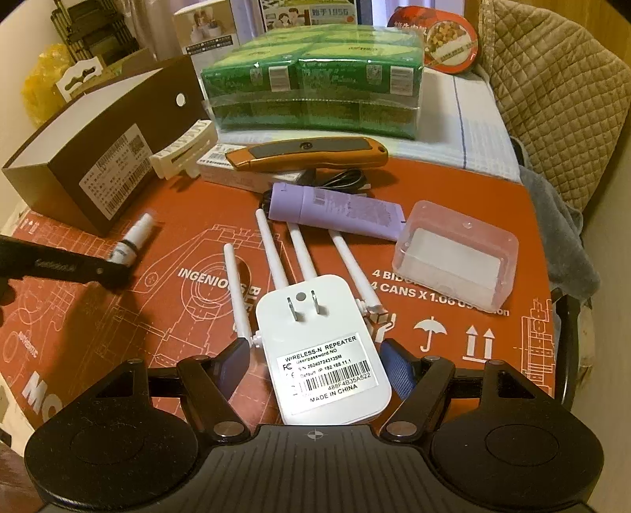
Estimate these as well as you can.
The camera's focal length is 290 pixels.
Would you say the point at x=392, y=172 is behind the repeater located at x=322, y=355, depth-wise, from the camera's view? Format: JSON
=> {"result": true}
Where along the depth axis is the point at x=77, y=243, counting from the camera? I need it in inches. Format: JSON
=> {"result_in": 11.2}
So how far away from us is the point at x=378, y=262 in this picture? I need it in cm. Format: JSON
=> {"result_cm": 22.0}
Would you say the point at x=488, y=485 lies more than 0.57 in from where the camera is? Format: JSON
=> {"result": true}
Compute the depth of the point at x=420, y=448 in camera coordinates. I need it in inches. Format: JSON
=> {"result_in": 2.0}
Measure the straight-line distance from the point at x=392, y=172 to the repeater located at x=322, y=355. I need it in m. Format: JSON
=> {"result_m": 0.213}
